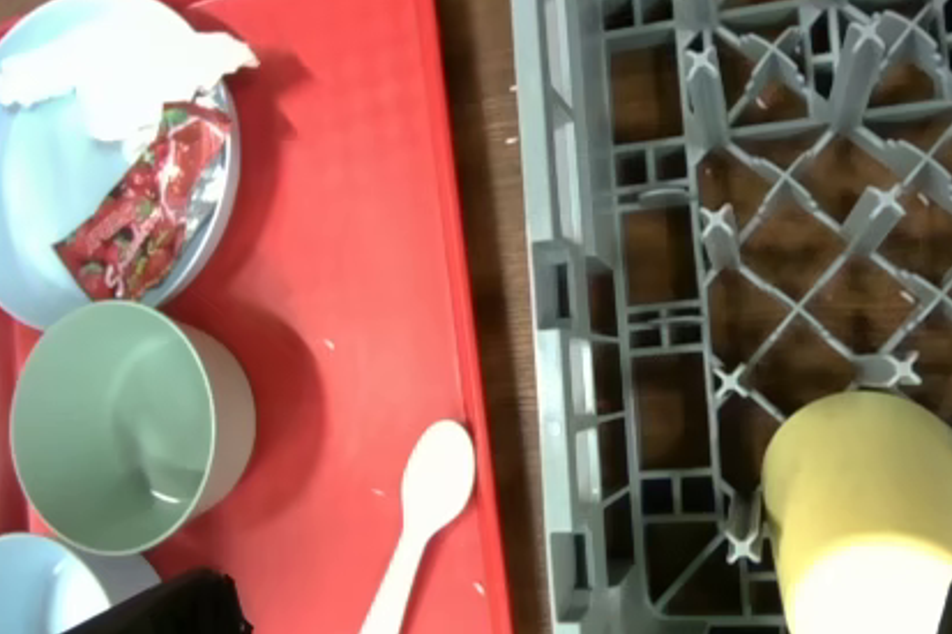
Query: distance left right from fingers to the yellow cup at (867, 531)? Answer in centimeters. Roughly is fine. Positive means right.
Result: +8
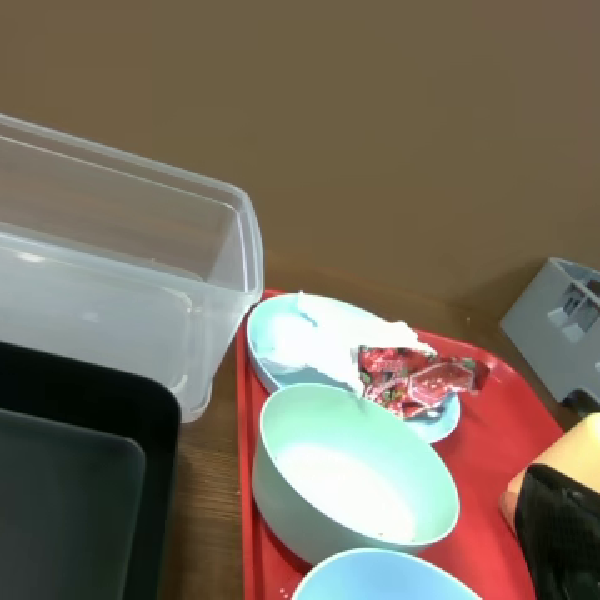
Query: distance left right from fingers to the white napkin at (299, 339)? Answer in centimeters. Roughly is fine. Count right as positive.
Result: +3
